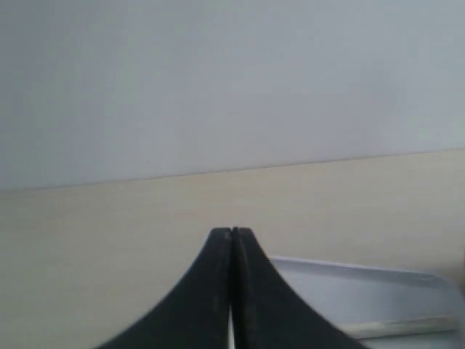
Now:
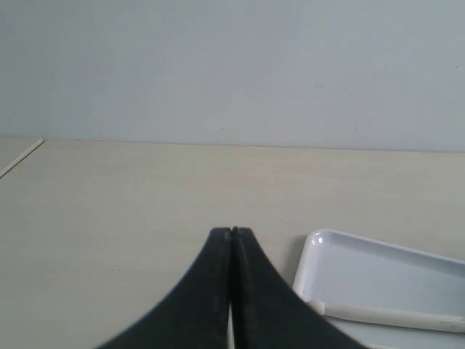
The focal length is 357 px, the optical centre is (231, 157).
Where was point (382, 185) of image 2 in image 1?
[301, 199]
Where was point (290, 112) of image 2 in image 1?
[211, 138]
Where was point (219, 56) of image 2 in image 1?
[133, 93]
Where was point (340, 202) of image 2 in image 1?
[264, 223]
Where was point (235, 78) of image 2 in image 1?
[153, 113]
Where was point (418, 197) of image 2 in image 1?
[332, 206]
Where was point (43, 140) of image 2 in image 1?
out of view
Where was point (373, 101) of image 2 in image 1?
[285, 120]
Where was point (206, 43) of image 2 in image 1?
[118, 82]
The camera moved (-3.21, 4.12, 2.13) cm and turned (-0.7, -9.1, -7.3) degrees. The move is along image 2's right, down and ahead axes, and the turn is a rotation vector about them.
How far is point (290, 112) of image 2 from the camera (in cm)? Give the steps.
Same point in image 1: (211, 138)
Lens distortion: small
Without the rotation = (211, 138) rotated by (0.7, 9.1, 7.3) degrees = (271, 135)
Shift in y = 135 - 112 = 23 px
Pixels from centre = 135 - 157 = -22 px
Depth = (focal length · move down - pixels from centre · move ahead) / shift = (357 · 4.12 - (-22) · 2.13) / 23 = (1470.84 - (-46.86)) / 23 = 1517.7 / 23 = 66.0 cm
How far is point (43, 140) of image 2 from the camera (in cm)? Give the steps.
Same point in image 1: out of view, so can't triangulate
Depth by eye ≈ 69.2 cm
